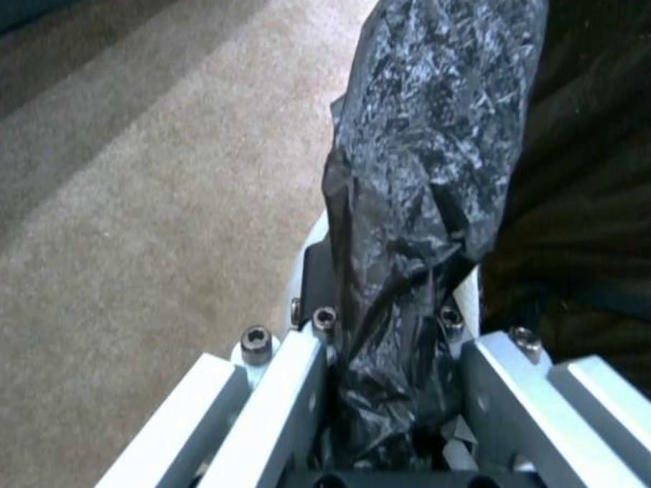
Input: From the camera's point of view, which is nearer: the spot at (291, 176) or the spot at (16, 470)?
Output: The spot at (16, 470) is the nearer one.
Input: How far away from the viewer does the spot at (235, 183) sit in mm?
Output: The depth is 573 millimeters.
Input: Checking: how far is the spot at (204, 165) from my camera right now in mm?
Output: Around 571 millimeters.
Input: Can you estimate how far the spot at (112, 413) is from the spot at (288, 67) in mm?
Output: approx 568 millimeters
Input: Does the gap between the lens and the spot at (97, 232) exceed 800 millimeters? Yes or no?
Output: no
